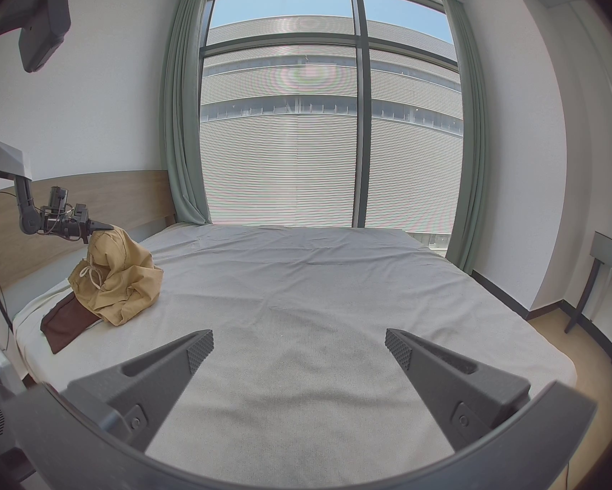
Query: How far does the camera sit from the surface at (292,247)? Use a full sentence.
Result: The distance between the camera and the surface at (292,247) comes out to 1016mm.
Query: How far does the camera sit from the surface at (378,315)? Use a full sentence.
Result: The distance between the camera and the surface at (378,315) comes out to 502mm.
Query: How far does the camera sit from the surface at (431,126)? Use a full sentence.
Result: The distance between the camera and the surface at (431,126) comes out to 1211mm.
